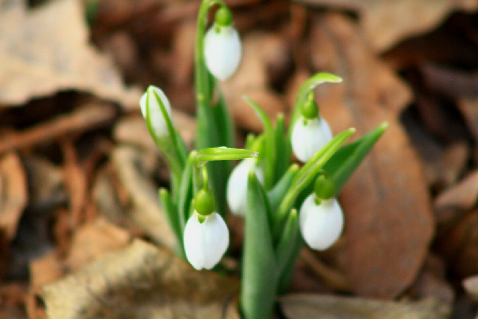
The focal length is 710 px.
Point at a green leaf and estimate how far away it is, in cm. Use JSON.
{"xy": [267, 143], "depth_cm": 22.9}
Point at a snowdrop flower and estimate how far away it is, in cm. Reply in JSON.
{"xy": [205, 233], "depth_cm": 20.7}
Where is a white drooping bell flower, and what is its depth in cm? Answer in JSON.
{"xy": [222, 46], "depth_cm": 23.0}
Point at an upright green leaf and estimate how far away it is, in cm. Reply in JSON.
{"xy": [352, 156], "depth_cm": 22.8}
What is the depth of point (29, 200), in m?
0.302
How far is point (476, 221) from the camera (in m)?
0.279
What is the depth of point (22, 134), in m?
0.320
